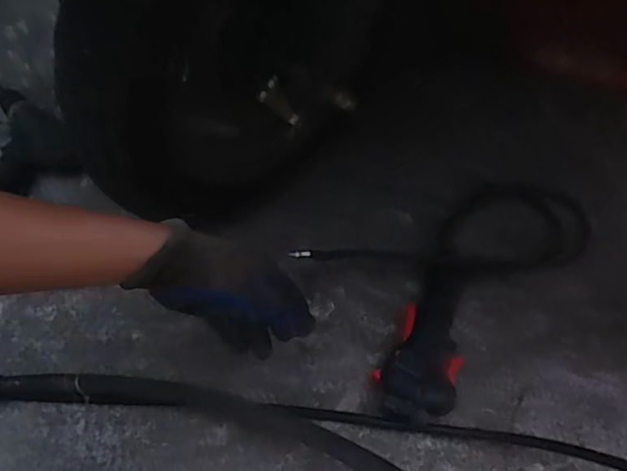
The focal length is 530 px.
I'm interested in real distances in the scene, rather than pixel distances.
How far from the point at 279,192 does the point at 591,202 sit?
43.0 centimetres

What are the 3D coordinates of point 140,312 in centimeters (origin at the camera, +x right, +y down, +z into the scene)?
(-22.0, 9.8, 68.6)

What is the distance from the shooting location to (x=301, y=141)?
2.223 feet

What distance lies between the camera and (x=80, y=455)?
0.613m

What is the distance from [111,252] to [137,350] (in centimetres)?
33.2

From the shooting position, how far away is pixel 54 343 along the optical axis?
2.261 feet

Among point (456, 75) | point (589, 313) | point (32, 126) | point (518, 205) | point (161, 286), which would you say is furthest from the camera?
point (32, 126)

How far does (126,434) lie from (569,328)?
533 mm

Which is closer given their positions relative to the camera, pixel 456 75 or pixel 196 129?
pixel 456 75

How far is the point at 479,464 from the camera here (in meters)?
0.565

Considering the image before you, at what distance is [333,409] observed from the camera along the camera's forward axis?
0.604 metres

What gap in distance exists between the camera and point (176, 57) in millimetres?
562

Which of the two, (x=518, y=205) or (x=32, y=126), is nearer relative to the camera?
(x=518, y=205)

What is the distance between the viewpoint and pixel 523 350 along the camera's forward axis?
0.612m

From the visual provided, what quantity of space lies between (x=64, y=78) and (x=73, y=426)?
0.433m

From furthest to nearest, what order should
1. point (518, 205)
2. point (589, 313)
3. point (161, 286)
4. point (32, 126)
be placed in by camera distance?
1. point (32, 126)
2. point (518, 205)
3. point (589, 313)
4. point (161, 286)

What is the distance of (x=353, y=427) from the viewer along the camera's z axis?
593 millimetres

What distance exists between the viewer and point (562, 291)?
622mm

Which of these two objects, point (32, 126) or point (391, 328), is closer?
point (391, 328)

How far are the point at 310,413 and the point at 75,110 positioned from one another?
0.516 metres

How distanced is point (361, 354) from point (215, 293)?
0.907ft

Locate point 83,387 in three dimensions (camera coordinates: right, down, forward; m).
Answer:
(-0.262, 0.173, 0.618)

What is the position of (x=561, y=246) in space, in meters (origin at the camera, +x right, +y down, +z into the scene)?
(0.304, 0.013, 0.632)
